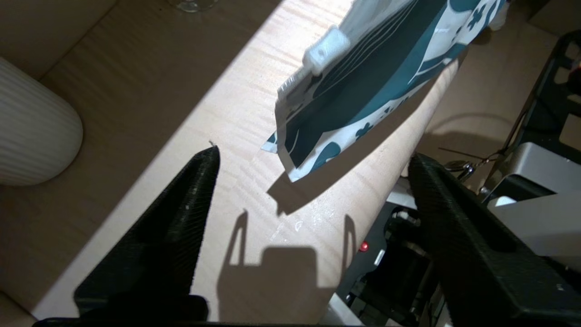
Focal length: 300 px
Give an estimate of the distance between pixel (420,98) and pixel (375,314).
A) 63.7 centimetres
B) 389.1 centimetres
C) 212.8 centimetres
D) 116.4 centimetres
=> A) 63.7 centimetres
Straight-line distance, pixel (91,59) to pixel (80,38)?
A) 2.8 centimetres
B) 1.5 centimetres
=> A) 2.8 centimetres
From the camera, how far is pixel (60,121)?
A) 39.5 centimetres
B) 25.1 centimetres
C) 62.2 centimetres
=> B) 25.1 centimetres
